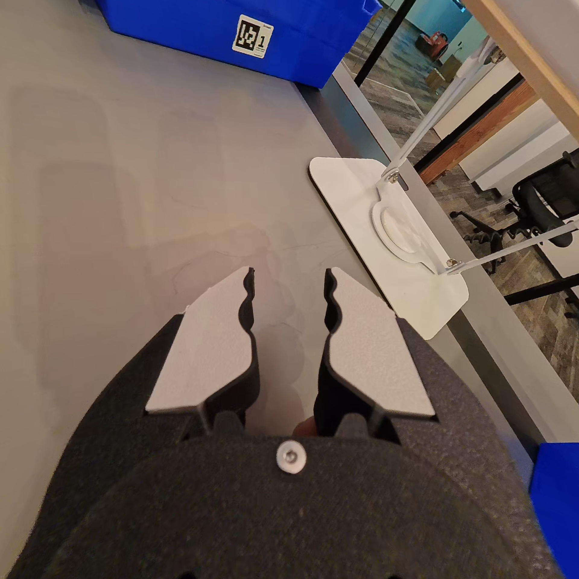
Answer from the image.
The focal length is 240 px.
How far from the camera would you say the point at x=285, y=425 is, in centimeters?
14.5
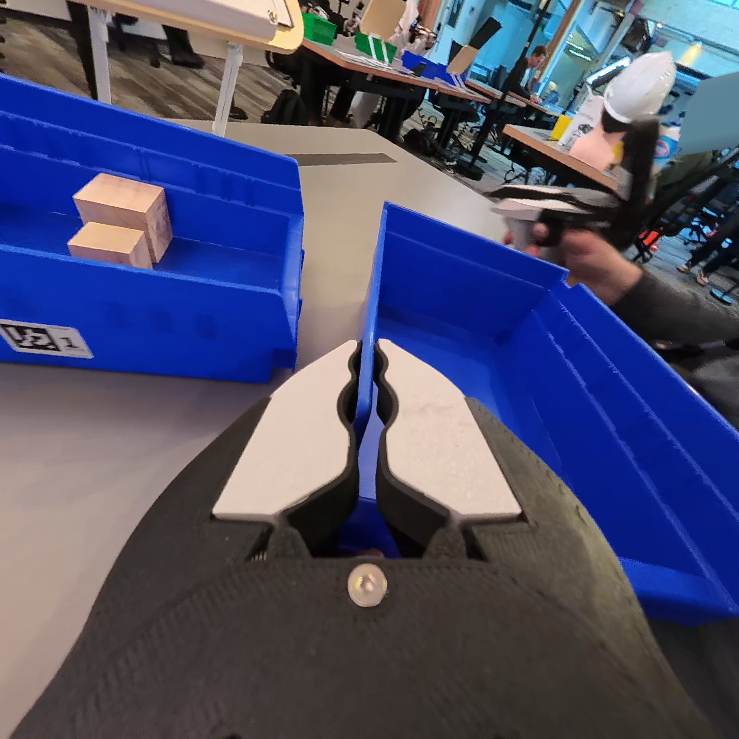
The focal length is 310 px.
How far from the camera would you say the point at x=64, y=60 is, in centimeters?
241.9
